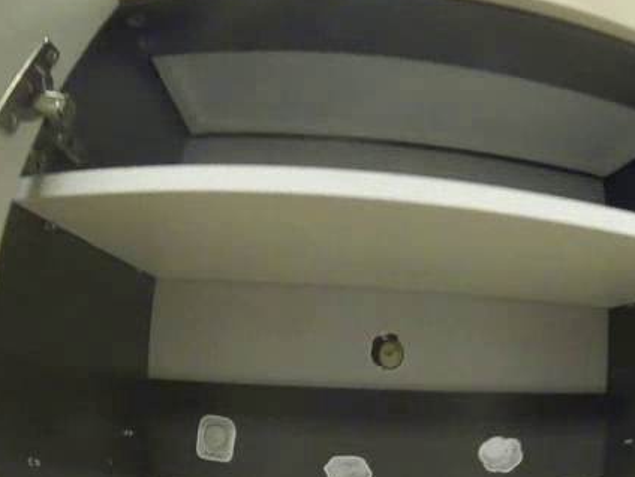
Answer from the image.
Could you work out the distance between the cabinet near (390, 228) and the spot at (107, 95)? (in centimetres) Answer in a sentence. The actual distance between the cabinet near (390, 228) and the spot at (107, 95) is close to 21.7 centimetres.
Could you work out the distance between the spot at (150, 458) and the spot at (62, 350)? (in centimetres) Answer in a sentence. The actual distance between the spot at (150, 458) and the spot at (62, 350) is close to 21.7 centimetres.
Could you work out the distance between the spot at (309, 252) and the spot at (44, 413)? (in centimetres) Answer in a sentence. The actual distance between the spot at (309, 252) and the spot at (44, 413) is close to 21.7 centimetres.
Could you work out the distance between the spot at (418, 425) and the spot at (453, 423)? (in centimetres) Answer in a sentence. The actual distance between the spot at (418, 425) and the spot at (453, 423) is close to 3.5 centimetres.
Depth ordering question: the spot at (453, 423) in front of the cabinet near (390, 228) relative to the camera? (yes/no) No.
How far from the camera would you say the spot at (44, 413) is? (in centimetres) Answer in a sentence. The estimated depth of the spot at (44, 413) from the camera is 24.4 centimetres.
